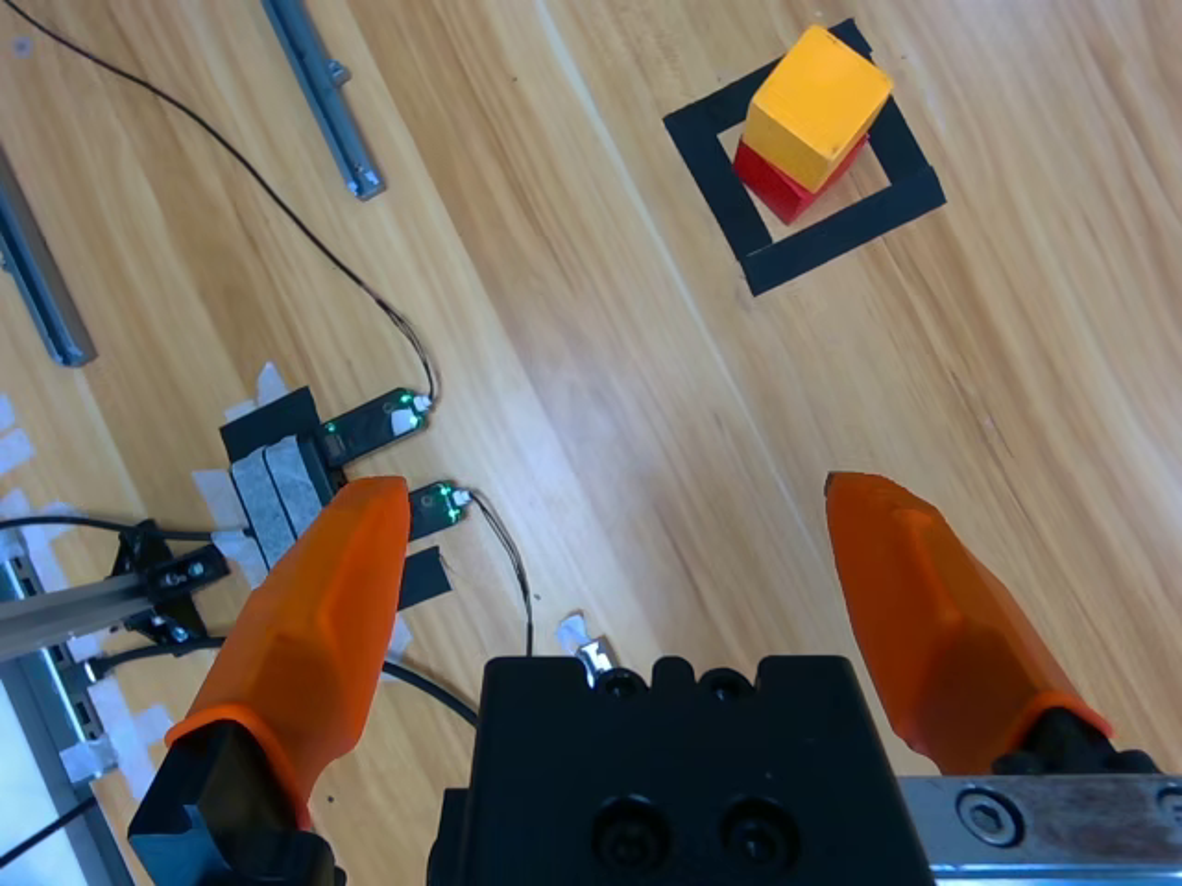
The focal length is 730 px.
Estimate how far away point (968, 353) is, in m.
0.350
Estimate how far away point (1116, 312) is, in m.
0.341
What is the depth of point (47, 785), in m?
0.405
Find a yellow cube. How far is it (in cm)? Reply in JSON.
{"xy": [822, 96], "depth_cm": 27.8}
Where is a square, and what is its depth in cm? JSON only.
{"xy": [769, 263], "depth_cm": 35.9}
